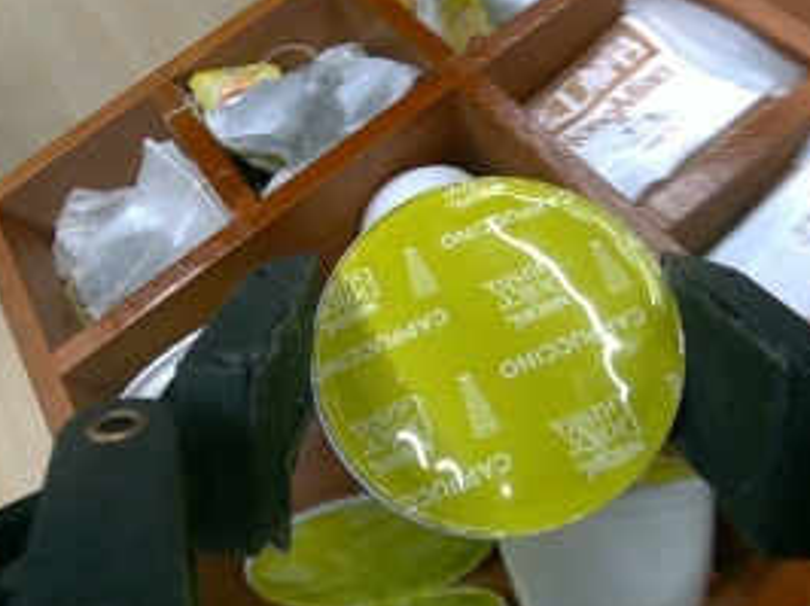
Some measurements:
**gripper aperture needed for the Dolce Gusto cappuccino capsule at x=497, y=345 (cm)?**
4.7 cm

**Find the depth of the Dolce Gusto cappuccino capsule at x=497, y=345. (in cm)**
8.5 cm

